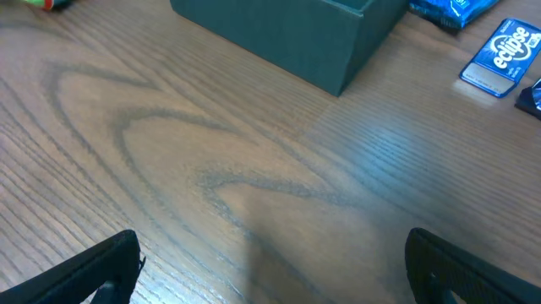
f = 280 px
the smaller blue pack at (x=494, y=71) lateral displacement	Right by 18.5 cm
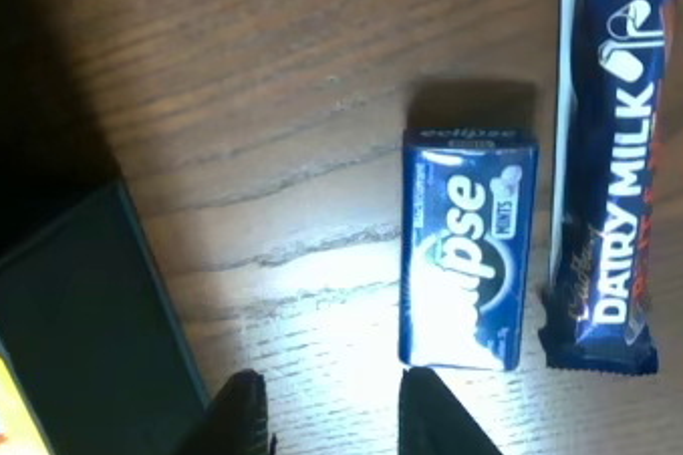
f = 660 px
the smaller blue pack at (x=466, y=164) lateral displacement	Right by 4.0 cm
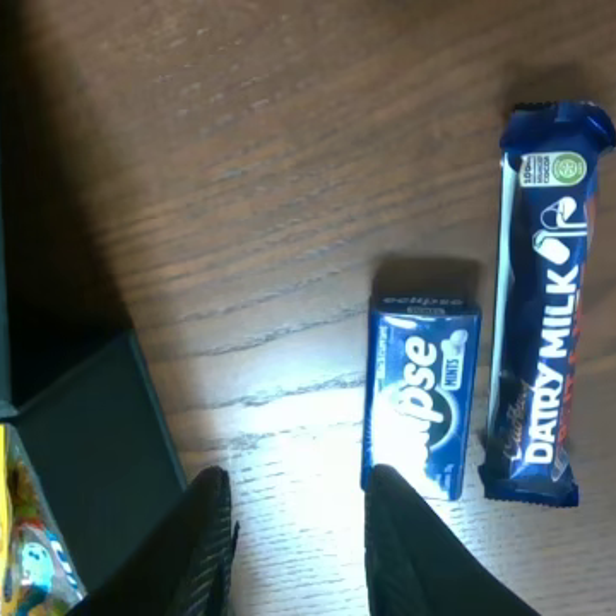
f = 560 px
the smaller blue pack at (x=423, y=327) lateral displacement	Right by 4.5 cm
